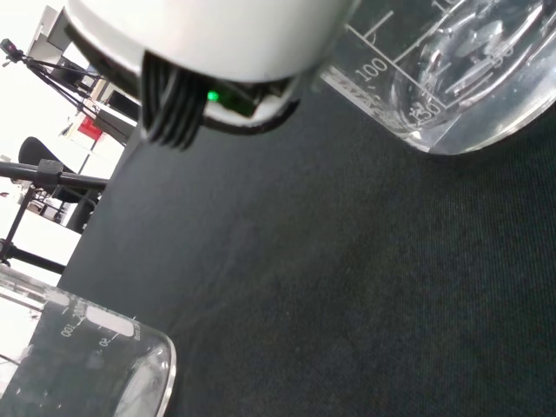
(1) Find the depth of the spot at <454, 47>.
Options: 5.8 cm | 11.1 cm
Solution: 11.1 cm
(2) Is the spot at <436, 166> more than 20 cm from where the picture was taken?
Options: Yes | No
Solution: No
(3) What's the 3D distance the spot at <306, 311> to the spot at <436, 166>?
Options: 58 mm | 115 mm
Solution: 58 mm
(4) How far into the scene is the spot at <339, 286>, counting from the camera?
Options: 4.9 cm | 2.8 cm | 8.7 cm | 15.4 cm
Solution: 15.4 cm
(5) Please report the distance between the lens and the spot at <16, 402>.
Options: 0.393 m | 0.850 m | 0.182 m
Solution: 0.182 m
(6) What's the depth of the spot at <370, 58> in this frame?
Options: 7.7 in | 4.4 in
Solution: 4.4 in
